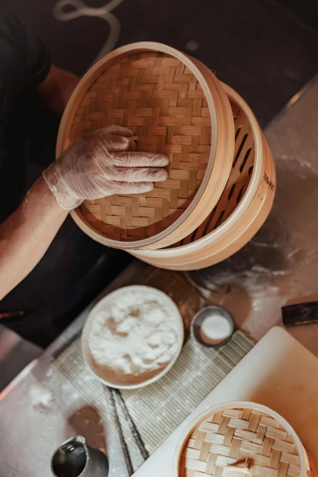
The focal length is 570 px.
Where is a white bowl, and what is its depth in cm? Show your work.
Pixel: (101, 307)
Edge pixels: (91, 370), (170, 298)
Span in the image = sqrt((170 - 91)**2 + (370 - 298)**2) = 107 px
Actual span ~ 17.6 cm
Distance = focal length * actual span / span in the image = 570 * 17.6 / 107 = 93.8 cm
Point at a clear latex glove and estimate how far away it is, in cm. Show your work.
Pixel: (103, 167)
Edge pixels: (45, 178), (166, 156)
Span in the image = sqrt((166 - 45)**2 + (178 - 156)**2) = 123 px
Actual span ~ 16.2 cm
Distance = focal length * actual span / span in the image = 570 * 16.2 / 123 = 75.1 cm
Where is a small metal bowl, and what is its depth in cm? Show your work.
Pixel: (208, 315)
Edge pixels: (190, 332), (232, 316)
Span in the image = sqrt((232 - 190)**2 + (332 - 316)**2) = 45 px
Actual span ~ 7.3 cm
Distance = focal length * actual span / span in the image = 570 * 7.3 / 45 = 92.5 cm
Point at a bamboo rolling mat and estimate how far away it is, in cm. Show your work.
Pixel: (173, 385)
Edge pixels: (106, 420), (206, 303)
Span in the image = sqrt((206 - 106)**2 + (420 - 303)**2) = 154 px
Actual span ~ 24.9 cm
Distance = focal length * actual span / span in the image = 570 * 24.9 / 154 = 92.2 cm
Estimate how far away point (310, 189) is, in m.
0.959
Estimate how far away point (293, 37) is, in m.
1.213
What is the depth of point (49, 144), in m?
0.970
